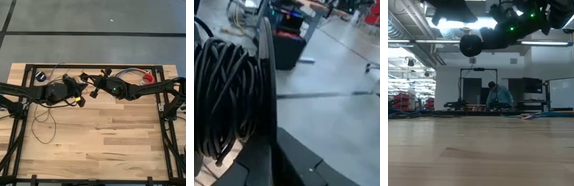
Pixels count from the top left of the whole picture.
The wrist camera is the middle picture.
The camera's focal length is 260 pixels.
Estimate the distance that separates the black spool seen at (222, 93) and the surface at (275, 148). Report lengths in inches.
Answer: 1.4 inches
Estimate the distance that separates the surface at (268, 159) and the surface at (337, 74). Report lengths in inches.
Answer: 141.3 inches
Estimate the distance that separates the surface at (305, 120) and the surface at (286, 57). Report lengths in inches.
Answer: 37.3 inches
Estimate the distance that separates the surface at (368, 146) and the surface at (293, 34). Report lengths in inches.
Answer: 55.5 inches
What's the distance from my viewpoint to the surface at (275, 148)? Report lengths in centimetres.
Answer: 8.3 centimetres
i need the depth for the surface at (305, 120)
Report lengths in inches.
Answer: 87.8 inches
